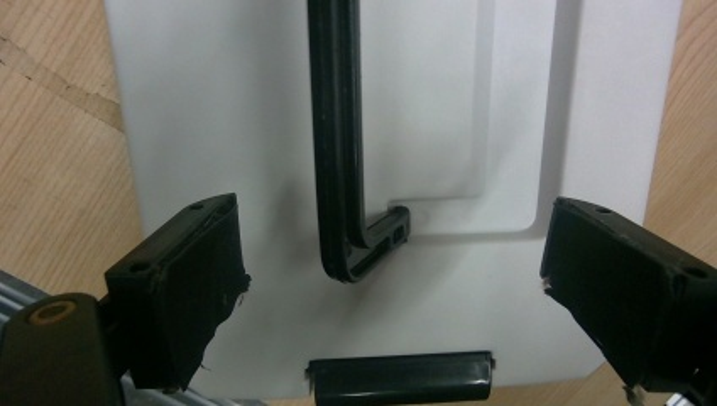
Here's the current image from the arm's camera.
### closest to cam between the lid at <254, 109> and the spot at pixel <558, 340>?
the lid at <254, 109>

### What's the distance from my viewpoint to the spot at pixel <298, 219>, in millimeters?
around 129 millimeters

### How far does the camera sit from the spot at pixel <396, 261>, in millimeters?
around 135 millimeters

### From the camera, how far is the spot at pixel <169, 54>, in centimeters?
around 11.5 centimeters

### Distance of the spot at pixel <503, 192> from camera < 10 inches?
yes

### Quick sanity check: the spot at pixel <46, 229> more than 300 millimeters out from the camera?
no

